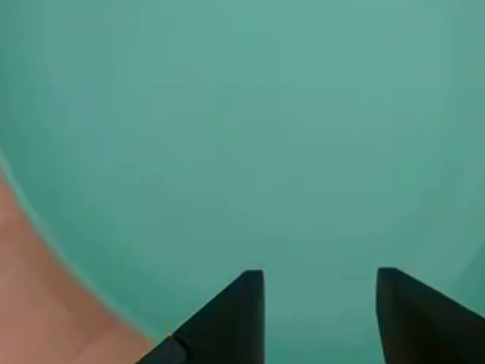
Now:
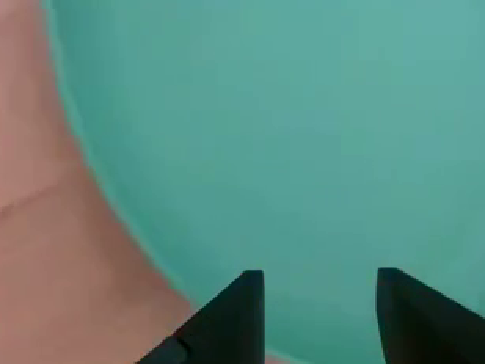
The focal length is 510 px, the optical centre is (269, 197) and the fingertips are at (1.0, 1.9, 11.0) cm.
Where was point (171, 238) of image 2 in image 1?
[119, 272]
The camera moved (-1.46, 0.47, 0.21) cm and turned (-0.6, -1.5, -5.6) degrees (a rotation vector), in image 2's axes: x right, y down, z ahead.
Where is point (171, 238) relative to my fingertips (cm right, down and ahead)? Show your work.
Same point in image 1: (119, 272)
Lens distortion: small
Without the rotation = (119, 272) rotated by (0.6, 1.5, 5.6) degrees = (127, 252)
Shift in x = 127 - 171 = -44 px
Pixels from centre = 127 - 269 = -142 px
Depth = (focal length * move right - pixels from centre * move ahead) / shift = (510 * (-1.46) - (-142) * 0.21) / (-44) = (-744.6 - (-29.82)) / (-44) = -714.78 / (-44) = 16.2 cm
Right of the camera = (x - centre x) * depth / focal length = (171 - 269) * 16.2 / 510 = -3.1 cm
Down from the camera = (y - centre y) * depth / focal length = (238 - 197) * 16.2 / 510 = 1.3 cm
From the fingertips = (right, down, depth) - fingertips = (-3.1, 1.3, 16.2) - (1.0, 1.9, 11.0) = (-4.1, -0.6, 5.2) cm
Between the fingers? no
